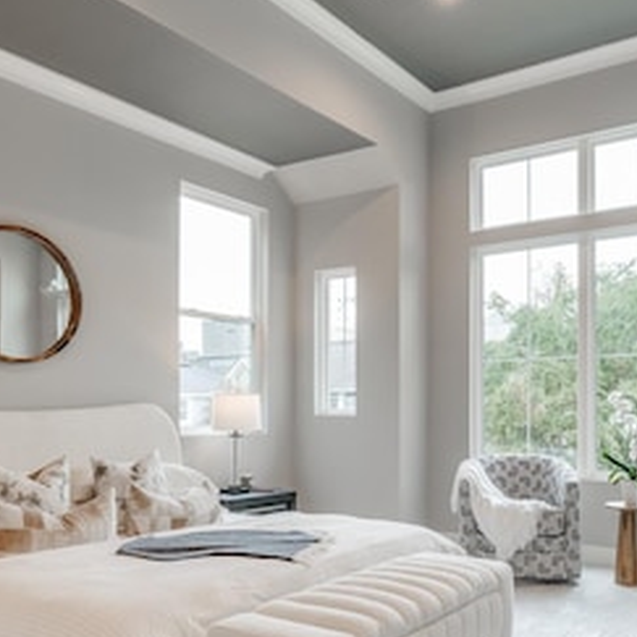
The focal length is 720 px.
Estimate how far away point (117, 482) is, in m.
3.820
